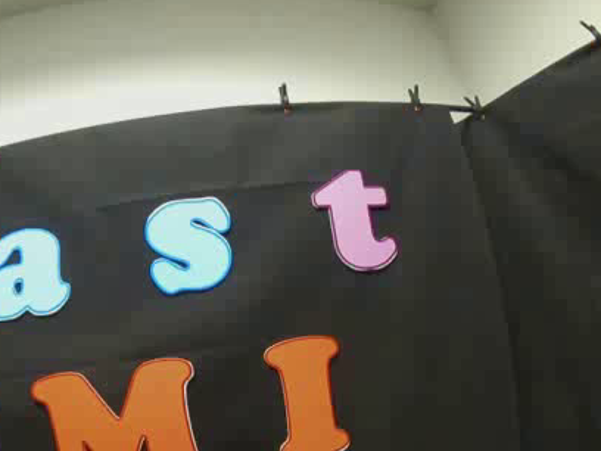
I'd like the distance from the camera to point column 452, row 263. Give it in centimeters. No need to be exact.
127 centimeters
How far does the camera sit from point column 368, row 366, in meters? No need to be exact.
1.11 meters
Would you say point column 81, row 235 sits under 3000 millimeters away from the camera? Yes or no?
yes
